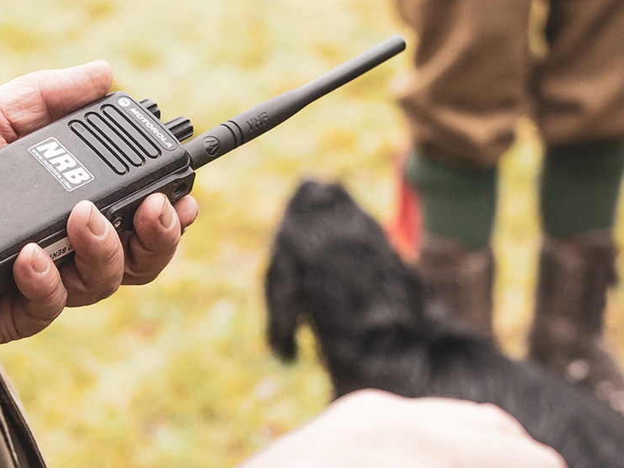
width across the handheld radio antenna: 1.2 cm
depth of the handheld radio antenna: 61.6 cm
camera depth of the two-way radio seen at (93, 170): 55.2 cm
